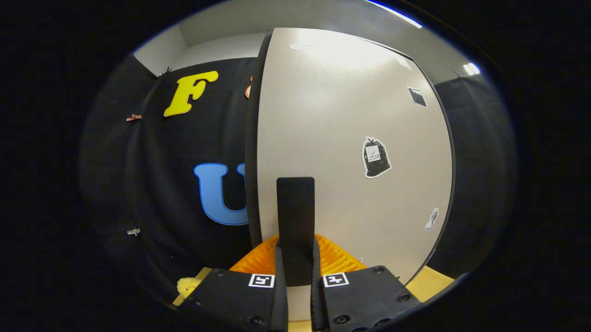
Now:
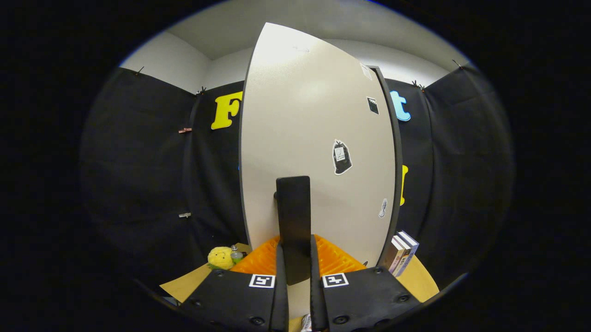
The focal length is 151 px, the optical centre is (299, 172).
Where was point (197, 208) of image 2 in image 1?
[147, 223]
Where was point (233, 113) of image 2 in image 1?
[196, 96]
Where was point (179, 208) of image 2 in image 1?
[126, 223]
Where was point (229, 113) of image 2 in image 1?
[190, 96]
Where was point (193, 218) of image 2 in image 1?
[144, 235]
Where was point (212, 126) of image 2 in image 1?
[165, 112]
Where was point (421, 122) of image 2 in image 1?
hidden
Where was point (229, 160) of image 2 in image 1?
[180, 157]
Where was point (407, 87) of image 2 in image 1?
hidden
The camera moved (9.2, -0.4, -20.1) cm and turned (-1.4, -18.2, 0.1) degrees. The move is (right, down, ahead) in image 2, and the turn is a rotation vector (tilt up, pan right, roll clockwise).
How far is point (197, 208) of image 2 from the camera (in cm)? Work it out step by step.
Match in image 1: (147, 223)
Lens distortion: too large to triangulate
Depth ~ 81.1 cm
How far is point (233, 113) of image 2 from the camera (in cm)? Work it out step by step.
Match in image 1: (196, 96)
Lens distortion: too large to triangulate
Depth ~ 81.7 cm
